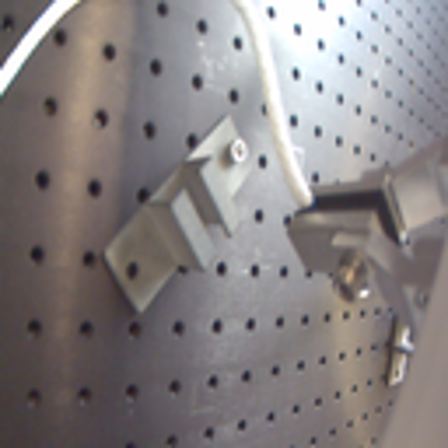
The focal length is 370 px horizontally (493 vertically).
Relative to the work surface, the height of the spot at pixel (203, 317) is 0.0cm.
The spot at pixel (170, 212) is 2.6cm above the work surface.
